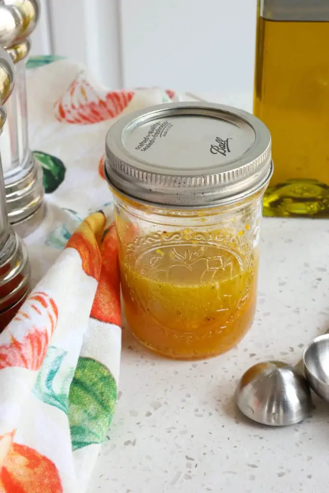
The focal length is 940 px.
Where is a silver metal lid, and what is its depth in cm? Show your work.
Position in the image: (189, 155)
Edge pixels: (107, 155), (270, 154)
Size in the image = √((270 - 107)² + (155 - 154)²) = 163 px
Actual size ≈ 7.1 cm
Distance from the camera = focal length · actual size / size in the image = 940 · 7.1 / 163 = 40.9 cm
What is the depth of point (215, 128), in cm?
43.0
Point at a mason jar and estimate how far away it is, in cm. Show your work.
Position in the image: (189, 223)
Edge pixels: (187, 102), (189, 356)
Size in the image = √((189 - 187)² + (356 - 102)²) = 254 px
Actual size ≈ 11.5 cm
Distance from the camera = focal length · actual size / size in the image = 940 · 11.5 / 254 = 42.6 cm
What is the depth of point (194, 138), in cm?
42.1
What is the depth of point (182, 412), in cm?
41.2
